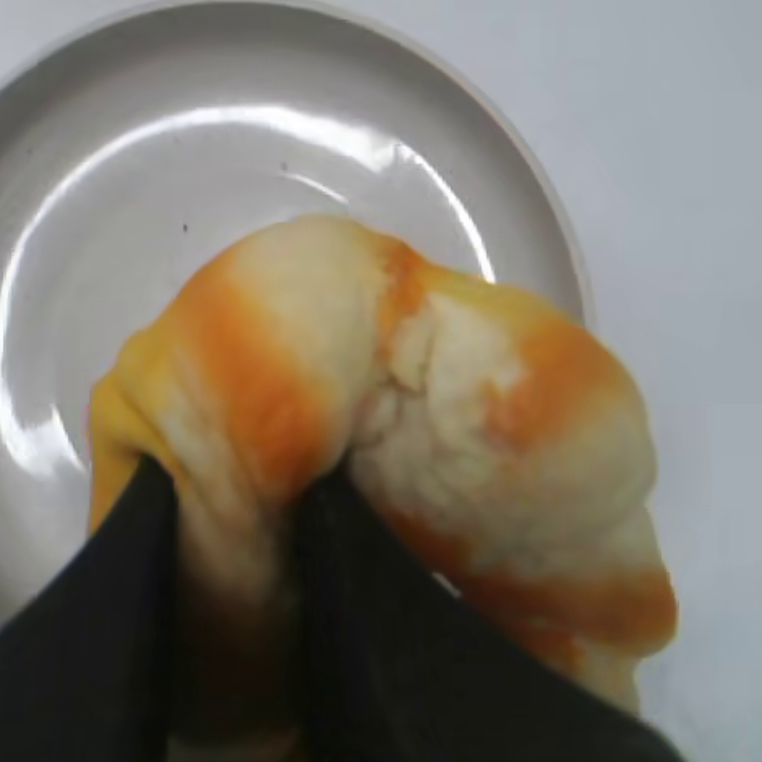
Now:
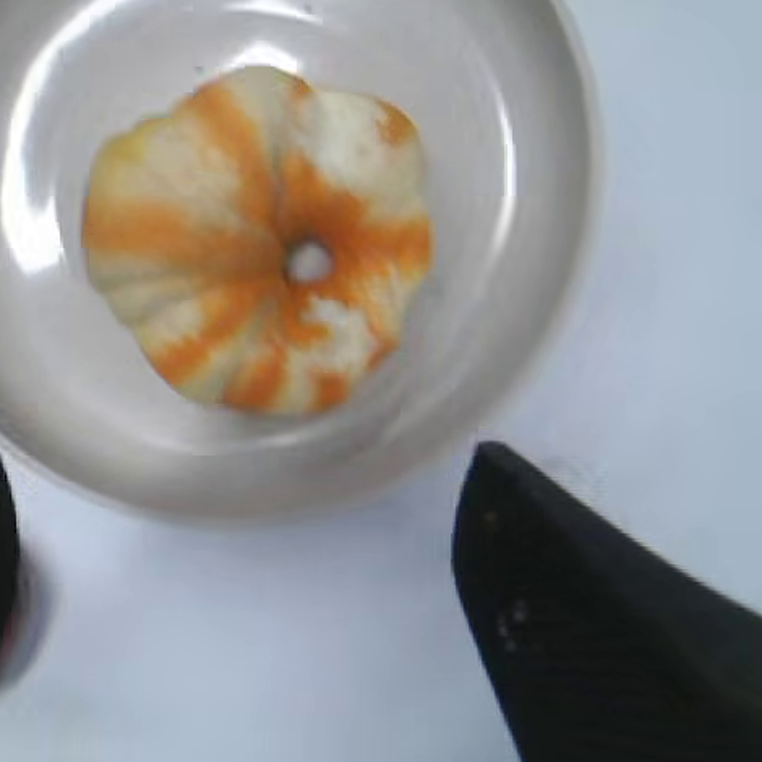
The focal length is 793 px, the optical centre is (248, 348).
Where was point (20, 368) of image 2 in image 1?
[4, 539]
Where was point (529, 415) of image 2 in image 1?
hidden
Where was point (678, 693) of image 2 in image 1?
on the gripper
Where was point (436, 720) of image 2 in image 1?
out of view
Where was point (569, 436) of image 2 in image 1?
hidden
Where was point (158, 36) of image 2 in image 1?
[149, 196]
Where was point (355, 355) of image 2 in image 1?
hidden
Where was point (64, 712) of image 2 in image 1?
out of view
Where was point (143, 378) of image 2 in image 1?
hidden
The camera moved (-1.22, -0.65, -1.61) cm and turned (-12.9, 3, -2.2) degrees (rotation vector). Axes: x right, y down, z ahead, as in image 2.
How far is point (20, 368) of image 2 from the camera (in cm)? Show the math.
Match in image 1: (4, 539)
Lens distortion: small
Corrected for the turn = (4, 539) rotated by (12.9, -3, 2.2) degrees = (-39, 348)
Disparity in x = -39 - 20 = -59 px
Pixels from centre = -39 - 248 = -287 px
Depth = (focal length × move right - pixels from centre × move ahead) / disparity = (793 × (-1.22) - (-287) × (-1.61)) / (-59) = (-967.46 - 462.07) / (-59) = -1429.53 / (-59) = 24.2 cm
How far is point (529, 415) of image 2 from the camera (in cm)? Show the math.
Match in image 1: hidden, so can't triangulate
Depth ≈ 23.5 cm
